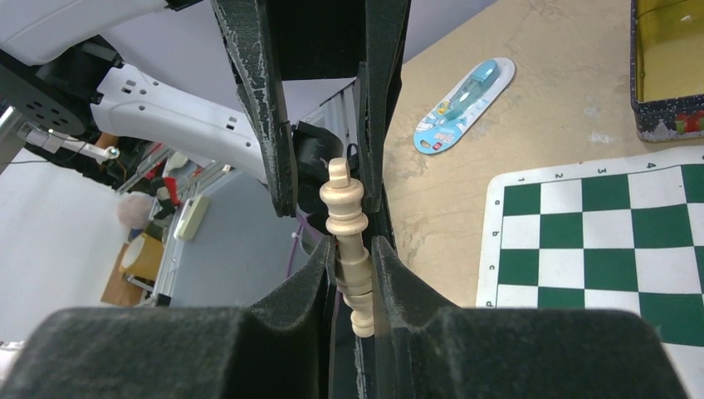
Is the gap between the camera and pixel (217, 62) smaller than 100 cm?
Yes

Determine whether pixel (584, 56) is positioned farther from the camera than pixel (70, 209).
No

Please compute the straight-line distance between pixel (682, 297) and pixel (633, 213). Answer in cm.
7.6

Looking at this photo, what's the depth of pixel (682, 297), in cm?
26.5

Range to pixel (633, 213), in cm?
31.0

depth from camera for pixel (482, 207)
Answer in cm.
40.5

